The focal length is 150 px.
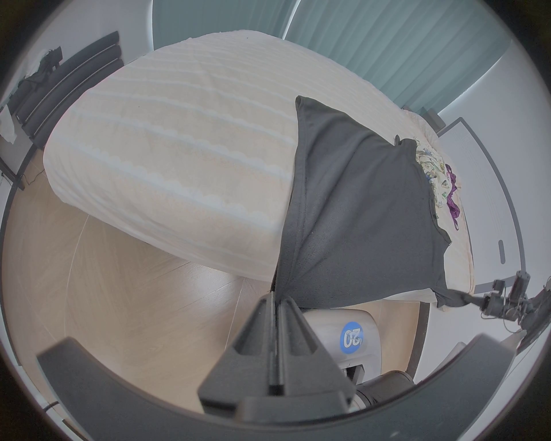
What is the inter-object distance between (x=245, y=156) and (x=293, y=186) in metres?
0.080

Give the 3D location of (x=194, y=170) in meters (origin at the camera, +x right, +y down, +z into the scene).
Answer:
(-0.103, -0.064, 0.173)

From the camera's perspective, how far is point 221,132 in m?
0.204

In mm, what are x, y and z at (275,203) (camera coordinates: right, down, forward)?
(1, -22, 192)

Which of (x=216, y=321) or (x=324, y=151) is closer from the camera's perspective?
(x=324, y=151)

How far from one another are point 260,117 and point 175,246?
0.277 metres

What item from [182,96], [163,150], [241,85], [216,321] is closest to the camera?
[163,150]

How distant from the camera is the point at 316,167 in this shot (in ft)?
0.764

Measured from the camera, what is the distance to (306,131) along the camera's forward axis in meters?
0.256

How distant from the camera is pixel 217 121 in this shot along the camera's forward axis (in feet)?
0.689

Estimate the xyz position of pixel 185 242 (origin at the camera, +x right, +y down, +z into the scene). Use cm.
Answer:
(-13.6, 3.3, 20.6)

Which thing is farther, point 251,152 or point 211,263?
point 211,263

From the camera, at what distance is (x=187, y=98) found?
21.0cm

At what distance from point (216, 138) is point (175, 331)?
0.631m

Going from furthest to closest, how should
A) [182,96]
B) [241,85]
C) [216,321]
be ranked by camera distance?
[216,321] → [241,85] → [182,96]

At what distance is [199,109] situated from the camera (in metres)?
0.208

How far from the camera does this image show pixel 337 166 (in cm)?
24.4

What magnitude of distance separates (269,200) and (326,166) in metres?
0.127

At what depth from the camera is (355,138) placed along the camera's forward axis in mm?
309

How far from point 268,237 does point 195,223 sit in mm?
93

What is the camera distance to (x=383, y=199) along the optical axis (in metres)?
0.263

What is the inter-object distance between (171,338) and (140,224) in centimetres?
50.4

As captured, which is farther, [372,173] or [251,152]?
[372,173]
